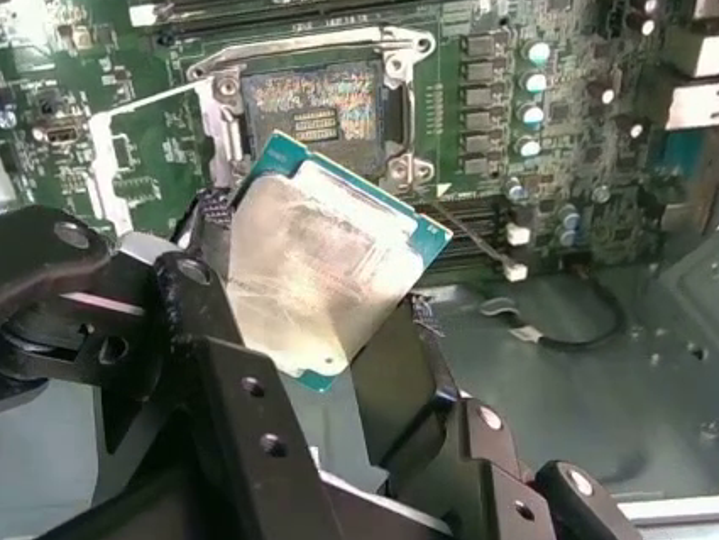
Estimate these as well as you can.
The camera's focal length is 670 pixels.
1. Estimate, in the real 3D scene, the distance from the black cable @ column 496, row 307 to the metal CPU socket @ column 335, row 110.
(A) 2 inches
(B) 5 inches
(B)
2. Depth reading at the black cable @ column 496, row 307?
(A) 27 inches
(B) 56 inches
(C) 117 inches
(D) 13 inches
(D)
